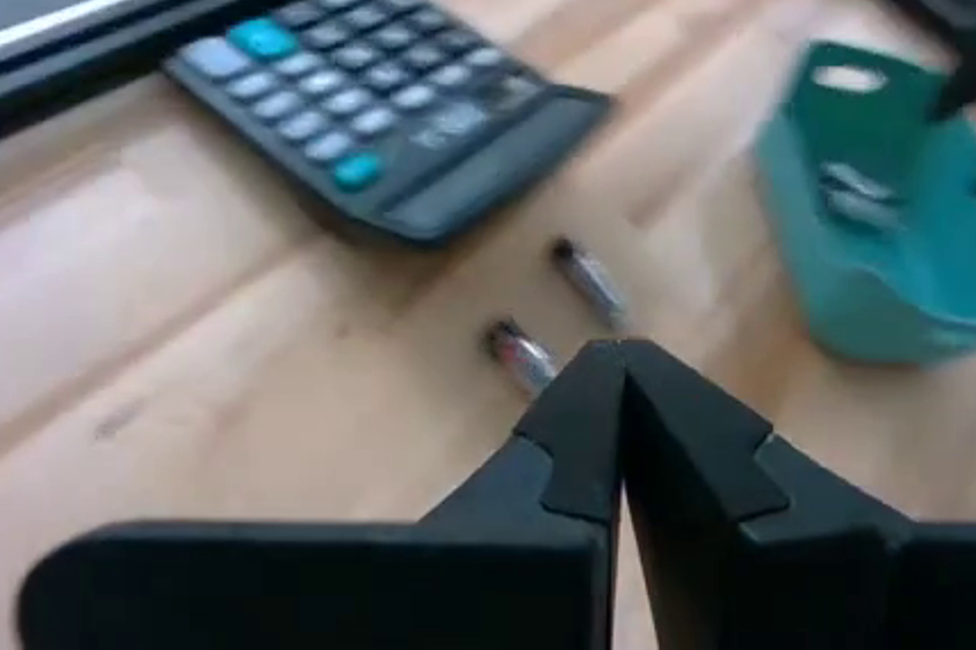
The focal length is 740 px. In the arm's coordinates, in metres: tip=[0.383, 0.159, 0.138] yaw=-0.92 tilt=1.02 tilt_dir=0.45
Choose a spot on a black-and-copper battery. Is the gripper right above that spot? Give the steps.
Black-and-copper battery: at (582, 270)
Where the gripper would land: (439, 585)
Offset right in the picture ≈ 0.045 m
Offset up in the picture ≈ 0.122 m
Picture right, in the arm's axes = (cos(yaw), sin(yaw)) = (cos(-0.92), sin(-0.92)) = (0.606, -0.796)
Picture up, in the arm's axes = (-sin(yaw), cos(yaw)) = (0.796, 0.606)
Move = offset right * picture right + offset up * picture up = 0.045 * (0.606, -0.796) + 0.122 * (0.796, 0.606) = (0.124, 0.038) m
Target = tip + move = (0.383, 0.159) + (0.124, 0.038) = (0.507, 0.197) m
Length of the move = sqrt(0.124^2 + 0.038^2) = 0.130 m
Lined up (within 0.02 m)? 0.130 >= 0.02, so no
